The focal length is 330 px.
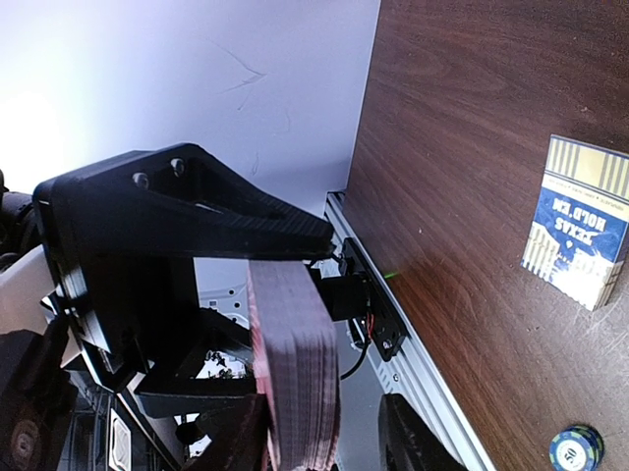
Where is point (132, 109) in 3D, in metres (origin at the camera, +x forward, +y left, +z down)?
(0.430, 0.285, -0.189)

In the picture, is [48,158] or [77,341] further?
[48,158]

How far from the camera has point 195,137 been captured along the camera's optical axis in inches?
19.25

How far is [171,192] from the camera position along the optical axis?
0.113m

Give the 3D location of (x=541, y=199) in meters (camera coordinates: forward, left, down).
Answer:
(0.181, -0.142, -0.022)

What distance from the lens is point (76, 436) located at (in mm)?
2996

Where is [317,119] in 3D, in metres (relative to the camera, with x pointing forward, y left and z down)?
(0.521, 0.002, -0.185)

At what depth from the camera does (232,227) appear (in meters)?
0.090

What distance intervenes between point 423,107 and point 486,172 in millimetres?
114

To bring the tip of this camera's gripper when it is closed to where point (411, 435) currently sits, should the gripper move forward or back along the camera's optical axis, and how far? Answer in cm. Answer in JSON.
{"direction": "back", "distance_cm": 2.5}

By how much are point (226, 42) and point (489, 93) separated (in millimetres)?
363

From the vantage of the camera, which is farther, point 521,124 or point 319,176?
point 319,176

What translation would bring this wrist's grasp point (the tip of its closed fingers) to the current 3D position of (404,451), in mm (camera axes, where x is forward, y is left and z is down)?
(-32, -17, -7)

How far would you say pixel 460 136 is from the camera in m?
0.277

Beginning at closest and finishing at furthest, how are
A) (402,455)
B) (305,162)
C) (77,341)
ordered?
(402,455)
(77,341)
(305,162)

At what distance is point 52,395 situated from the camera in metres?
0.068

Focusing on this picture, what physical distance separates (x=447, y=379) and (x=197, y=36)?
535 millimetres

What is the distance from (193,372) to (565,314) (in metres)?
0.230

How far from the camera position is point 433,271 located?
32.9 centimetres

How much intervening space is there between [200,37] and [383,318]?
0.463 meters

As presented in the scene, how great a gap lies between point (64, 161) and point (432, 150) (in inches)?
21.97

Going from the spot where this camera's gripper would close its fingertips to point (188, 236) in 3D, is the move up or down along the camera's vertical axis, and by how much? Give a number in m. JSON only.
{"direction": "up", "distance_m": 0.053}

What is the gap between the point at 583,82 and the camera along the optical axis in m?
0.151

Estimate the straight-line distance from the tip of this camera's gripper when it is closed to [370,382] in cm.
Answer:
42.6

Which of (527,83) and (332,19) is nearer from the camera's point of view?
(527,83)

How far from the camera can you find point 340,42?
0.446 metres

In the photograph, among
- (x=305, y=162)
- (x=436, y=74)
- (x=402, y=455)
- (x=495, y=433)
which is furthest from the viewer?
(x=305, y=162)
